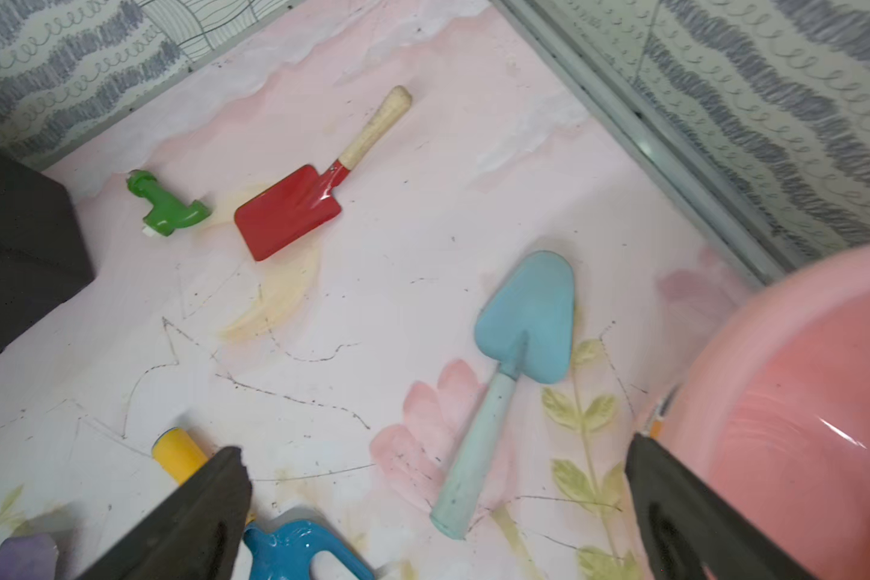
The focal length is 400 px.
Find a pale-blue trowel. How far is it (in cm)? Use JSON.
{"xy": [524, 325], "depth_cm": 31.7}
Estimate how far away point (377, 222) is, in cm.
38.5
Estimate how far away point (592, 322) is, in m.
0.32
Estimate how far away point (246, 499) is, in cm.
9.7
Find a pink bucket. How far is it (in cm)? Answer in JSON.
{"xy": [842, 413], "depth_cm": 25.7}
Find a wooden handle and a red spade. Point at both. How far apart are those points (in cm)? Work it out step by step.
Wooden handle: pixel (396, 104), depth ≈ 37.6 cm
Red spade: pixel (296, 204), depth ≈ 39.8 cm
Difference across the image ≈ 13.2 cm
Depth difference = 39.8 - 37.6 = 2.2 cm
Total distance = sqrt(difference across the image^2 + depth difference^2) = sqrt(13.2^2 + 2.2^2) = 13.4 cm
